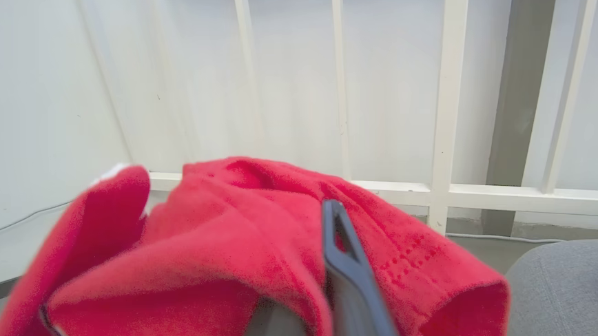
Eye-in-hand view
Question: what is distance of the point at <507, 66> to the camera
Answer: It's roughly 763 millimetres from the lens.

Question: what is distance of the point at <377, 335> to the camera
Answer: It's roughly 59 millimetres from the lens.

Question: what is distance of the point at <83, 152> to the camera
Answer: It's roughly 925 millimetres from the lens.

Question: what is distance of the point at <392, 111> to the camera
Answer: It's roughly 927 millimetres from the lens.

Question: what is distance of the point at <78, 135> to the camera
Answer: It's roughly 907 millimetres from the lens.

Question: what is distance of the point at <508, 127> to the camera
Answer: It's roughly 793 millimetres from the lens.

